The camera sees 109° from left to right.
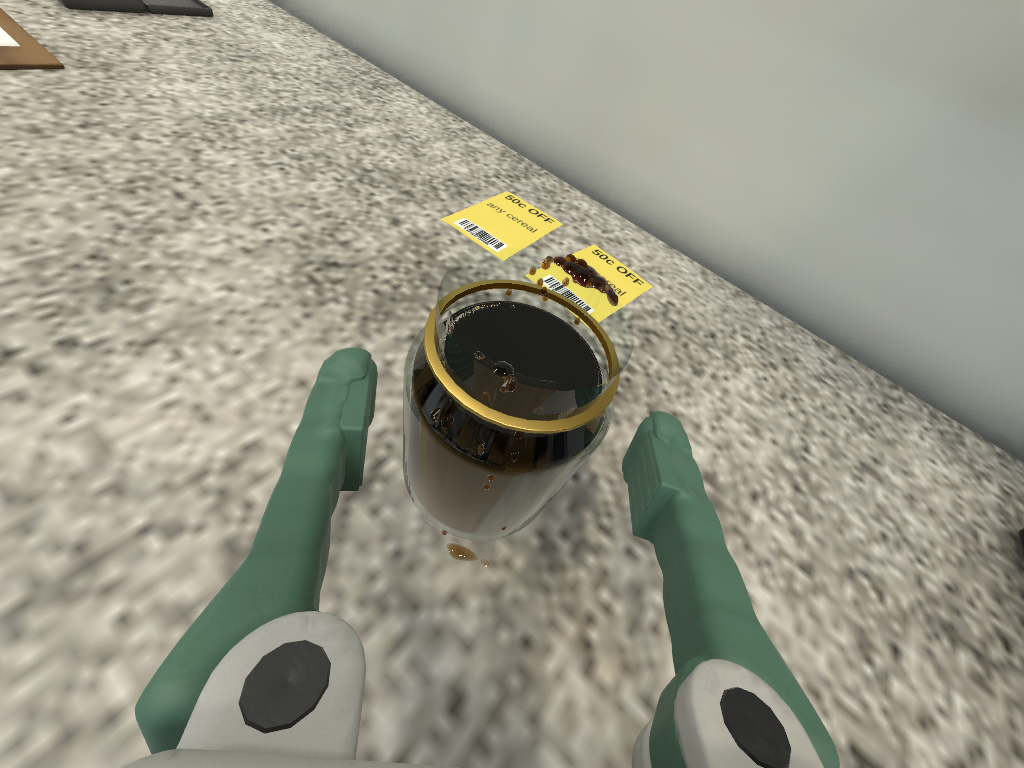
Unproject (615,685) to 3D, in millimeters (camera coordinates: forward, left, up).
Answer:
(148, -41, -121)

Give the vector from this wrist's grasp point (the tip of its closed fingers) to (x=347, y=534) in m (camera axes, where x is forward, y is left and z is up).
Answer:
(0.023, 0.069, -0.053)

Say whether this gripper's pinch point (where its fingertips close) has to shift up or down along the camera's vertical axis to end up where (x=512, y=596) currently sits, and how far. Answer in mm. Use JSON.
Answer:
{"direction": "down", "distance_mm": 80}

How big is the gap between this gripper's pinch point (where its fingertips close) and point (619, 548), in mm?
100

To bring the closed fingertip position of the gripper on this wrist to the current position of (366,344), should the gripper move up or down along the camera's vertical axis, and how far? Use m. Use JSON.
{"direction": "up", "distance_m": 0.035}

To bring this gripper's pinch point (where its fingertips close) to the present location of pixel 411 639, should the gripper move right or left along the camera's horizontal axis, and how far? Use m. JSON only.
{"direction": "left", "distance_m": 0.037}

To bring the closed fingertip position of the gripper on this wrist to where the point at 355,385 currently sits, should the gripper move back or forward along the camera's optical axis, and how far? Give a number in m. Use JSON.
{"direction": "back", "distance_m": 0.027}

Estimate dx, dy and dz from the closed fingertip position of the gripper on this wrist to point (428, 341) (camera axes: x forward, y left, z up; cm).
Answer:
(-2.5, 2.4, 2.4)

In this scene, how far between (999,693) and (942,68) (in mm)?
366

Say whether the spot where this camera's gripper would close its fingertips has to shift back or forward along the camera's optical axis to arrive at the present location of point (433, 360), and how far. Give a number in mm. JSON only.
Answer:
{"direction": "back", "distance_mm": 29}

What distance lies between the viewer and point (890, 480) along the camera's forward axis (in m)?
0.255

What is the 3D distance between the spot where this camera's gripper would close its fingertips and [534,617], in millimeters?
90

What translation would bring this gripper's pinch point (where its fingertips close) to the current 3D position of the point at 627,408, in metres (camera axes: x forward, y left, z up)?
(0.104, -0.076, -0.004)

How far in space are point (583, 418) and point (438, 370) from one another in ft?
0.143

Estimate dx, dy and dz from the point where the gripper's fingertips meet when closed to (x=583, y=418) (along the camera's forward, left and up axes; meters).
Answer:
(-0.029, -0.022, 0.002)

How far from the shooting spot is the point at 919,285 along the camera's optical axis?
0.986 ft

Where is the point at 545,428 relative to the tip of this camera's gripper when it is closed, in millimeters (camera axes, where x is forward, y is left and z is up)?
(-34, -10, -1)

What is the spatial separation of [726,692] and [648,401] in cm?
20.3

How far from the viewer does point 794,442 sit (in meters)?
0.256

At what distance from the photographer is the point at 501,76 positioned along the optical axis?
425 mm
